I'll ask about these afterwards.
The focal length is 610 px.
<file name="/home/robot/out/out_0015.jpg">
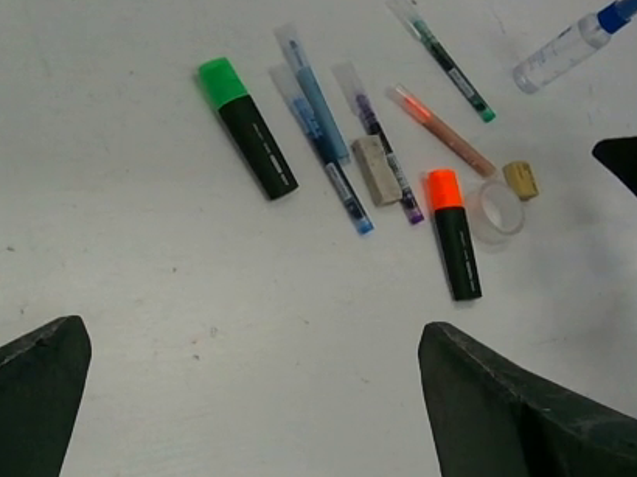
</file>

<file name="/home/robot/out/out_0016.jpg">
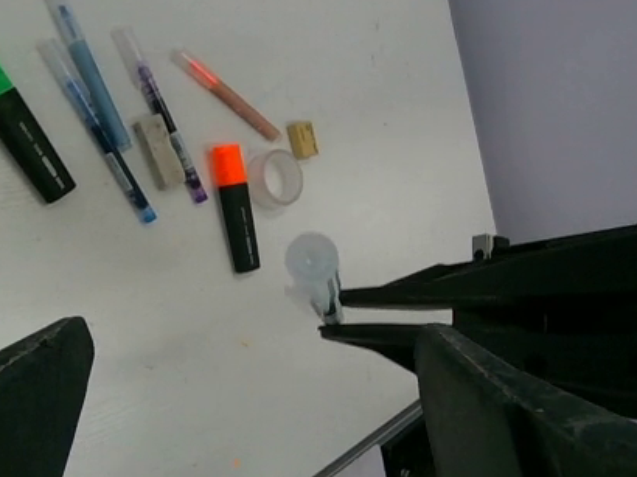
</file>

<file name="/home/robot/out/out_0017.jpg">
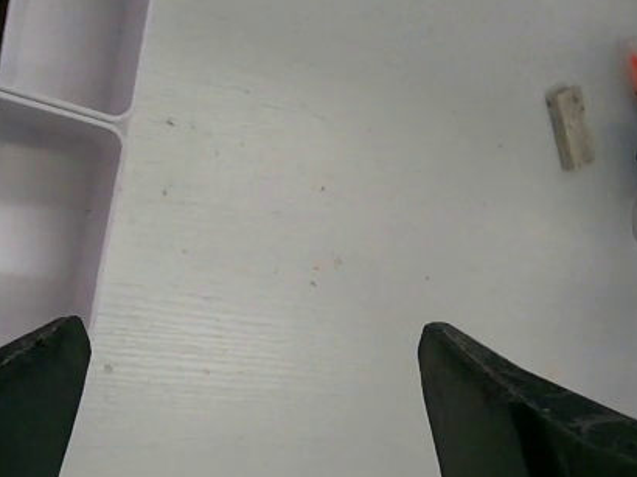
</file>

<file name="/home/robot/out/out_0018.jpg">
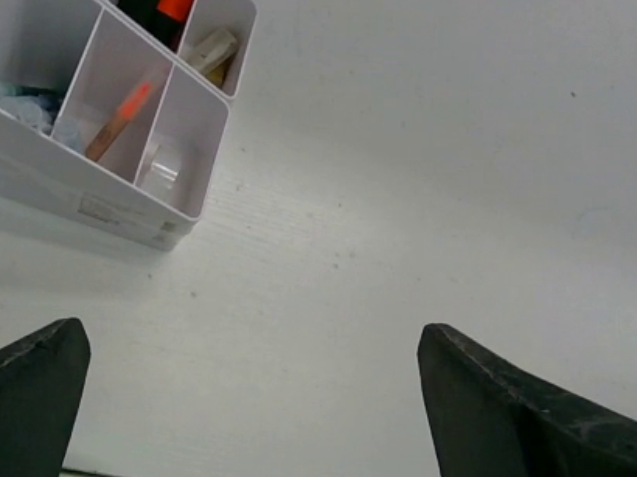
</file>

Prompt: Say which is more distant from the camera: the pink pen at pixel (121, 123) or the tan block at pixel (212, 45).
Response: tan block

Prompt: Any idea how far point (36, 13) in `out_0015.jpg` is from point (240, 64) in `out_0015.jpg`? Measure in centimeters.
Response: 14.2

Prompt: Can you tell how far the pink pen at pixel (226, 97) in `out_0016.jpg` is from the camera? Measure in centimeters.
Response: 51.2

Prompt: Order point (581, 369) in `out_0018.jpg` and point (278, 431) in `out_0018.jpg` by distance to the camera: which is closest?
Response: point (278, 431) in `out_0018.jpg`

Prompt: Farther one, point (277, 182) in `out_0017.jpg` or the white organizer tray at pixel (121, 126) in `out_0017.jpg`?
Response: point (277, 182) in `out_0017.jpg`

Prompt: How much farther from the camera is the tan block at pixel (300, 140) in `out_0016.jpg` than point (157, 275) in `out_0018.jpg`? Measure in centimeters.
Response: 12.5

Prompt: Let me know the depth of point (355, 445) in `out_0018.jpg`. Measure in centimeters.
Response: 46.7

